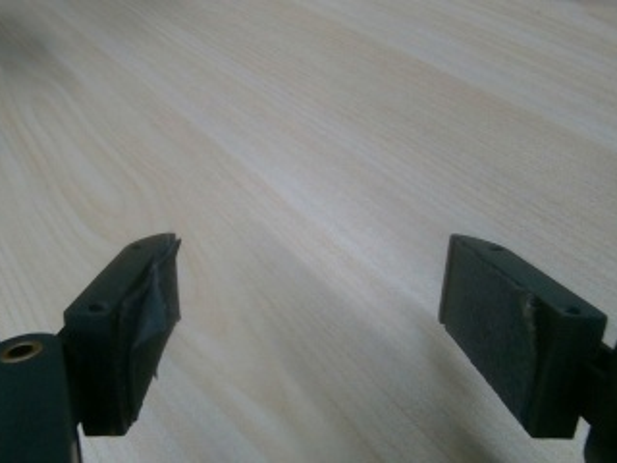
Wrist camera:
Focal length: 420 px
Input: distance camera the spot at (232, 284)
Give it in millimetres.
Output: About 142 millimetres.
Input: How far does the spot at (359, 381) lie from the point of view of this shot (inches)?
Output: About 4.8 inches.
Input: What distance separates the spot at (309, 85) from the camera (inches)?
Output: About 7.0 inches.
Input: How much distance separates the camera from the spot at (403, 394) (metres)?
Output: About 0.119 metres.
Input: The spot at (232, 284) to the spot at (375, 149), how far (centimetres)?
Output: About 7.2 centimetres.
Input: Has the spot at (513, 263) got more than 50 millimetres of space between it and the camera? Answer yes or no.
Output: Yes.
